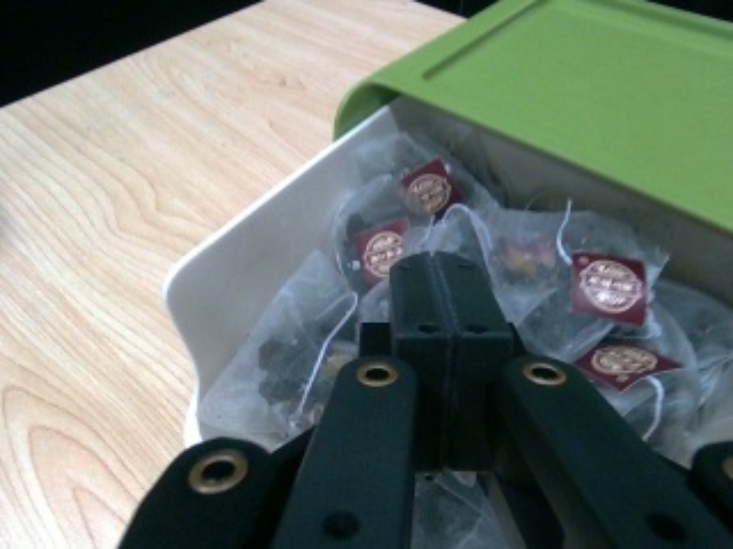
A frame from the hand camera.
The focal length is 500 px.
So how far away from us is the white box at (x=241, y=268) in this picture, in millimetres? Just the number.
151
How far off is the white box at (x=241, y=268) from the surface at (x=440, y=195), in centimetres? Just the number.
7.0
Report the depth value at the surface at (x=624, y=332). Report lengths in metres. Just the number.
0.128
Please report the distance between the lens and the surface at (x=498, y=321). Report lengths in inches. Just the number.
3.3
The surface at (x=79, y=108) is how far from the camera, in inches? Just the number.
15.4
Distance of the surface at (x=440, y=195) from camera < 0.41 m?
yep
